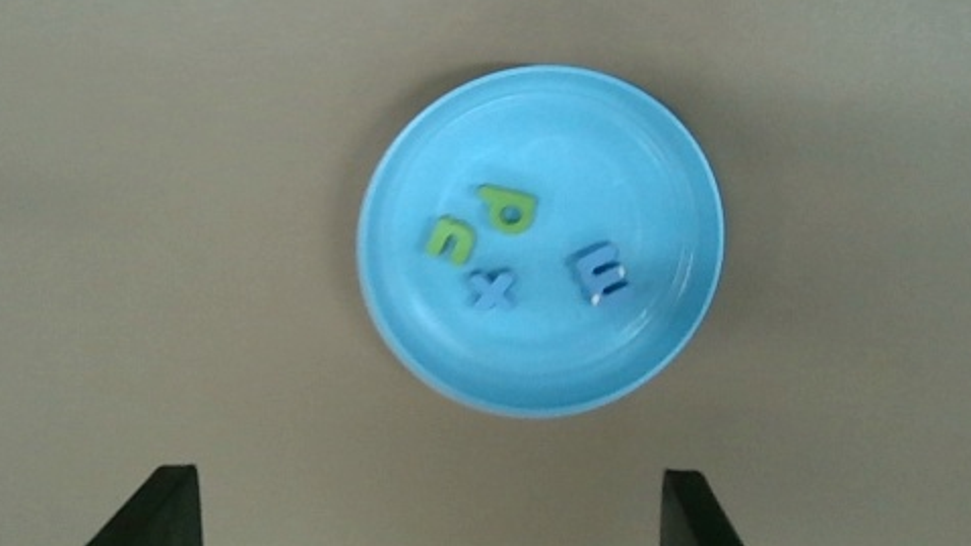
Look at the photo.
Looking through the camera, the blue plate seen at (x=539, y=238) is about 45.3 centimetres away.
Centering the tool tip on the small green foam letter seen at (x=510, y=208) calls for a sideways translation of 2.7 centimetres right.
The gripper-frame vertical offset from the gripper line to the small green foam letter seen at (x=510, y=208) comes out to 4.3 centimetres up.
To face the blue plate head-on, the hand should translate 4.4 centimetres right and 2.5 centimetres up.
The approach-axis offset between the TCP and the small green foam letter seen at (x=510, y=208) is 28.6 centimetres.
